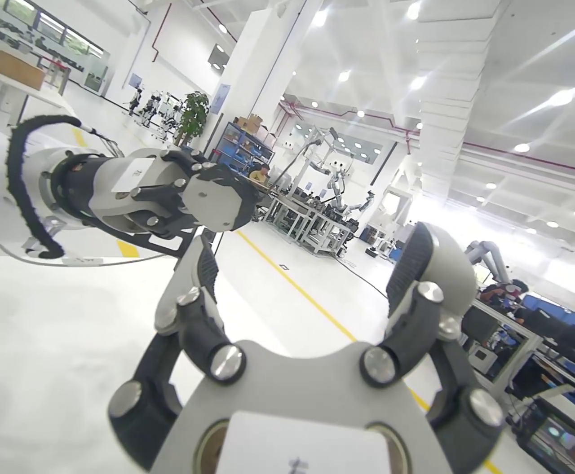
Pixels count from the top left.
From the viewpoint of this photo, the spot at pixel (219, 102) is 174 inches away.
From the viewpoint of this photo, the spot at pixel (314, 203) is 163 inches away.
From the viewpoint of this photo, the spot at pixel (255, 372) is 2 inches away.
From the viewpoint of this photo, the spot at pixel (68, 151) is 7 inches away.
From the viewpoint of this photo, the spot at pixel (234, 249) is 95 inches away.
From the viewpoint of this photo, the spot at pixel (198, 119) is 179 inches away.
